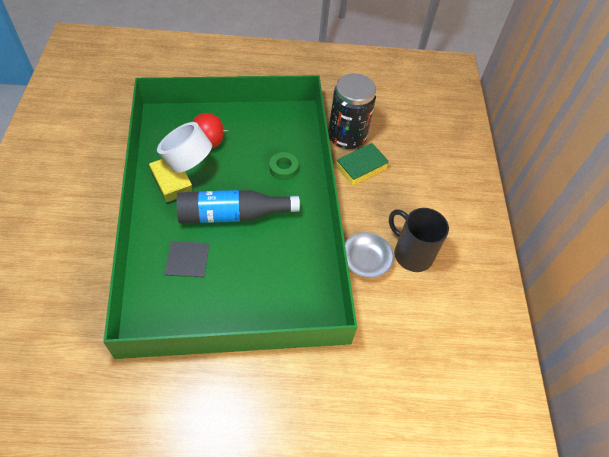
**Say the depth of the mug @ x=424, y=230. (Unit: inches) Leave out the unit.**
40.9

**What's the camera's distance to the sponge @ x=169, y=180 (inches)? Leave out the unit.**
41.9

**In this image, is the tile @ x=186, y=259 over 90 inches away from the camera?**
no

